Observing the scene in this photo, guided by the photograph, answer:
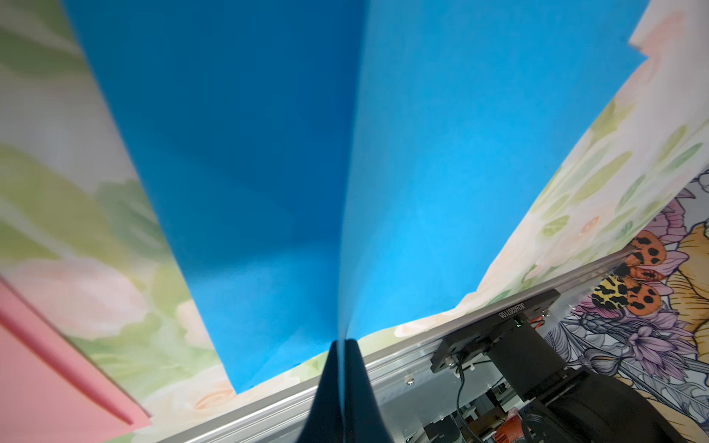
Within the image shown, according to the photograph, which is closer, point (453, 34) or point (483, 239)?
point (453, 34)

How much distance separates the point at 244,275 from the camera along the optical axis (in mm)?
98

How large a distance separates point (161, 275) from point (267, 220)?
0.040 metres

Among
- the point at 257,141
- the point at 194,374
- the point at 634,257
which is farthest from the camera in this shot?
the point at 634,257

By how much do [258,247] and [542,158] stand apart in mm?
151

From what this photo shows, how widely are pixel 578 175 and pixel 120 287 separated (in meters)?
0.254

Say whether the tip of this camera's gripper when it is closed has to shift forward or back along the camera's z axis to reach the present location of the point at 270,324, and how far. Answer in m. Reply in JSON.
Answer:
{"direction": "forward", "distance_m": 0.027}

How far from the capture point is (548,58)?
0.094 metres

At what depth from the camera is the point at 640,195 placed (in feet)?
0.824

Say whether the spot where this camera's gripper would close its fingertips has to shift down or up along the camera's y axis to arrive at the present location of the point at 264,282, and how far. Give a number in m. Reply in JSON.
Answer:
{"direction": "up", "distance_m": 0.024}

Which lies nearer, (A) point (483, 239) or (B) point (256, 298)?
(B) point (256, 298)

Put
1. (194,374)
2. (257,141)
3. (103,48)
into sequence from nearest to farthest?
(103,48), (257,141), (194,374)

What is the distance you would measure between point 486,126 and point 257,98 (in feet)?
0.286

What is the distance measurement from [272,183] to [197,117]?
26 millimetres

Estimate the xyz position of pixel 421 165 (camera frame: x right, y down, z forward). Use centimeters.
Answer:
(2.9, -1.8, 9.7)

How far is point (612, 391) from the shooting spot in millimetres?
223

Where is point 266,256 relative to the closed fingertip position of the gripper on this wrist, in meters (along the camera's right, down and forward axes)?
(-0.031, -0.035, 0.001)

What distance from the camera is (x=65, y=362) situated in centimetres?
9.0

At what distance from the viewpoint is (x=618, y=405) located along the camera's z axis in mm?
214

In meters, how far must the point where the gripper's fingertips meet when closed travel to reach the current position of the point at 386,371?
0.177

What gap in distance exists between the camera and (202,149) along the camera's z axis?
66mm

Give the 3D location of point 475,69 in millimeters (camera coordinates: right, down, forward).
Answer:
(43, -46, 83)

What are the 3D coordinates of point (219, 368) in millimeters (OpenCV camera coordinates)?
(-66, 75, 129)

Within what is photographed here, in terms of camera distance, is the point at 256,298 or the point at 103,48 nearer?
the point at 103,48

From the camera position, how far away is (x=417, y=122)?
0.086m

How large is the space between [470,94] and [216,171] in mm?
87

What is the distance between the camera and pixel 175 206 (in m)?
0.073
